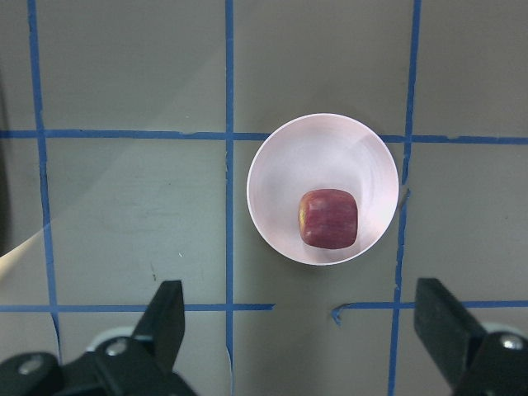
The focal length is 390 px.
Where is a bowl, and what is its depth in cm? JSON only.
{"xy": [318, 152], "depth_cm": 50.6}
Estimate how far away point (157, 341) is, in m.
0.112
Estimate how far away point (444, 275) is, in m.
0.547
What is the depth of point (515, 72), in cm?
51.2
